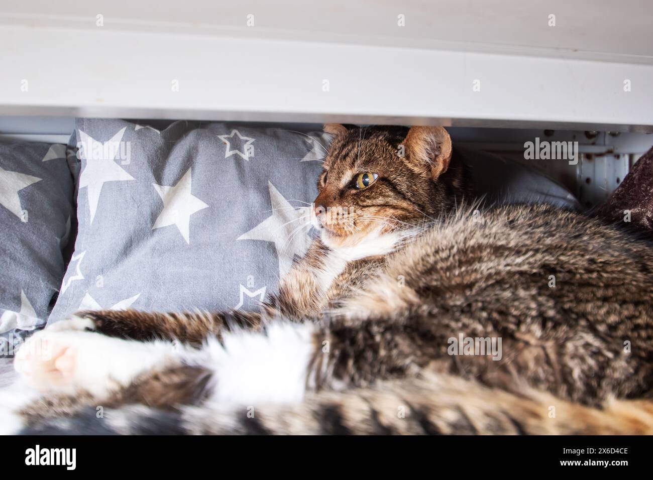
Quick one: depth of the gray pillow seen at (206, 213) (cm)? Number only. 60.1
